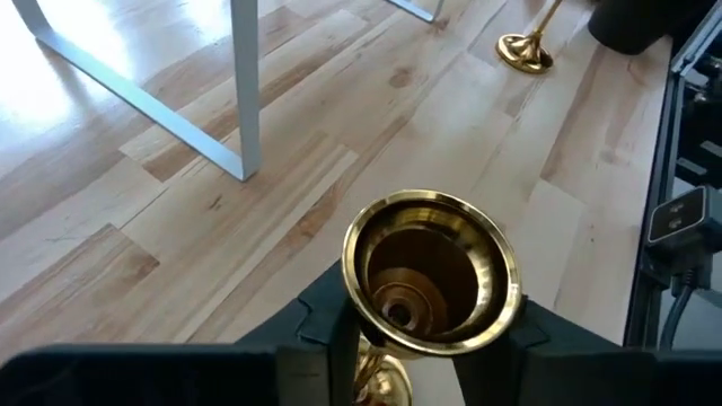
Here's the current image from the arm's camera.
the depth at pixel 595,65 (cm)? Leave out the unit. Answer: 45.1
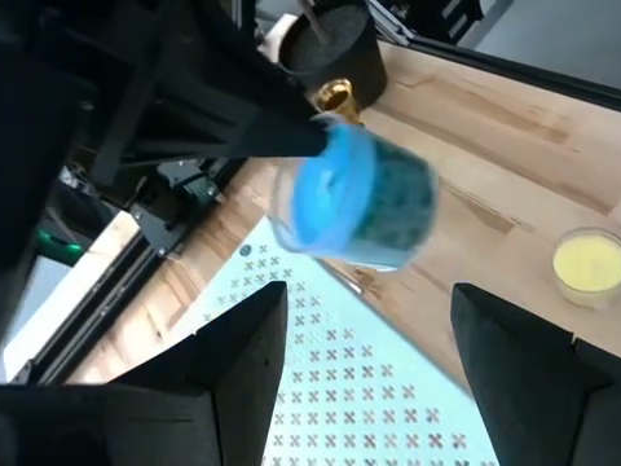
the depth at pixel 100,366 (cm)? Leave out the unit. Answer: 59.4
